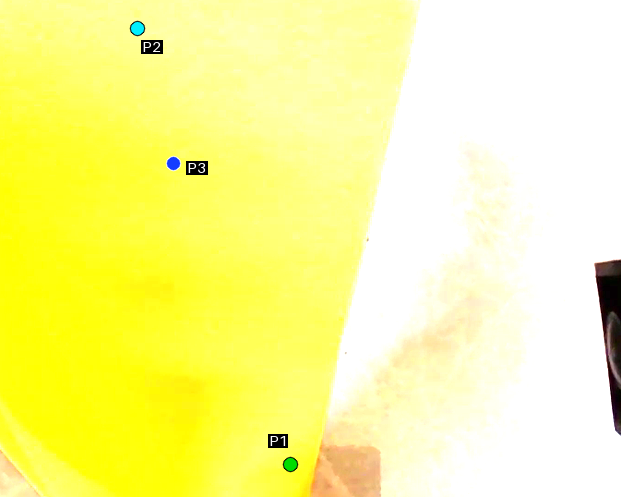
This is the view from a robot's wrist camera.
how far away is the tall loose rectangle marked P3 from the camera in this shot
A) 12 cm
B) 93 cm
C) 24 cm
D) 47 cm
A)
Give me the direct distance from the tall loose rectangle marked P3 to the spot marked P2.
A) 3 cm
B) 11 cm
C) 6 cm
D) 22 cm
A)
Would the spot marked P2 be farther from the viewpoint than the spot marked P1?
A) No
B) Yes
A)
